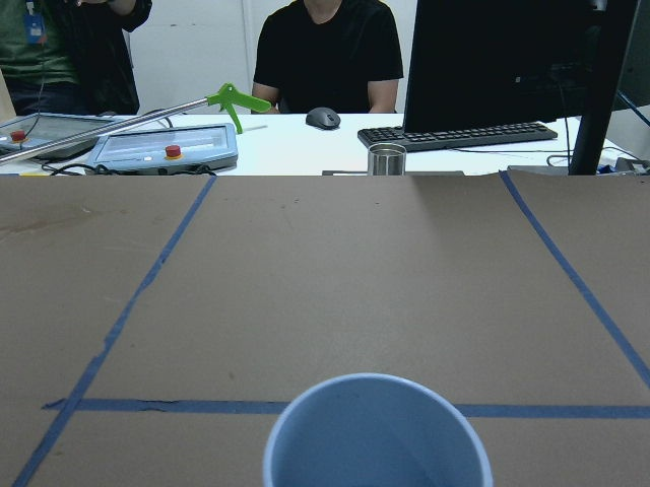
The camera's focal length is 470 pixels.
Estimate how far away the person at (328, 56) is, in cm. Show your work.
Actual size: about 47.7 cm
Endpoints: (256, 56), (401, 56)
Size in pixels = 401 - 256 = 145 px
Distance from the camera = focal length * actual size / size in pixels = 470 * 47.7 / 145 = 154.6 cm
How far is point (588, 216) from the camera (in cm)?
53.9
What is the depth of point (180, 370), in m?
0.343
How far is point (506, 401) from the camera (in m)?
0.314
